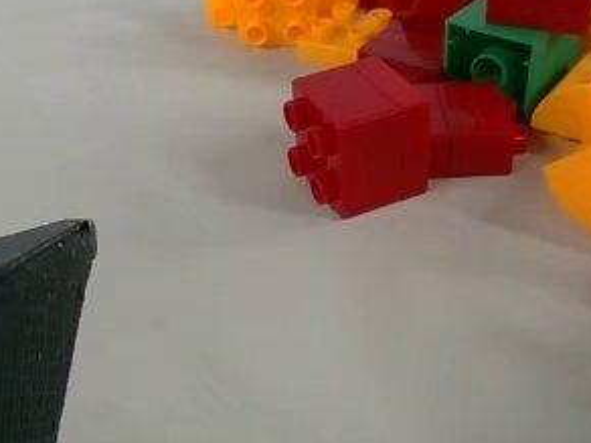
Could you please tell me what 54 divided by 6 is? It is 9.
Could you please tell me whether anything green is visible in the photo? Yes, there is.
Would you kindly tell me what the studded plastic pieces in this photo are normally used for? They are toy bricks, normally clicked together to build things during play.
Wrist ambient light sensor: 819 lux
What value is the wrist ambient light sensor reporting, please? The wrist ambient light sensor is reporting 819 lux.
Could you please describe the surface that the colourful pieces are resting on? They are resting on a plain, pale grey or off-white surface.
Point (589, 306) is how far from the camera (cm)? 18.4
